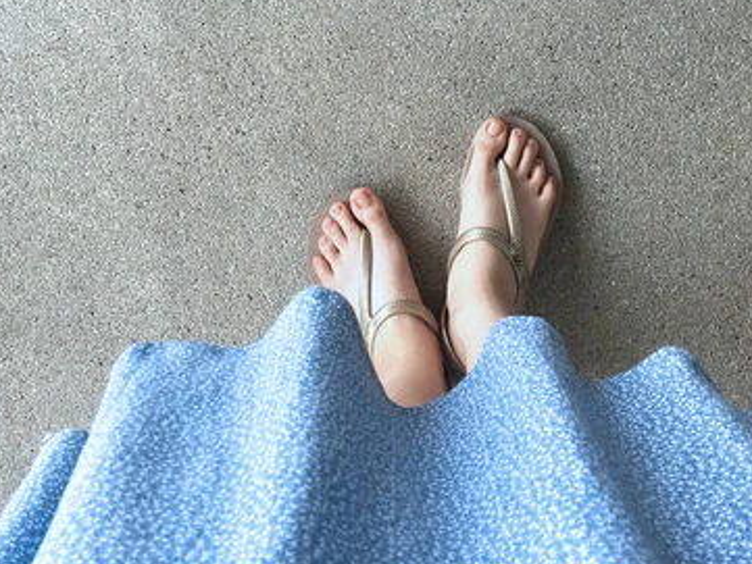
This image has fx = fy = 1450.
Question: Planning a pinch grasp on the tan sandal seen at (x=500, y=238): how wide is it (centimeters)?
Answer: Around 8.4 cm, I'd say.

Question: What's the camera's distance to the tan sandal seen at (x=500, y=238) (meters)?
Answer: The camera is 1.231 m from the tan sandal seen at (x=500, y=238).

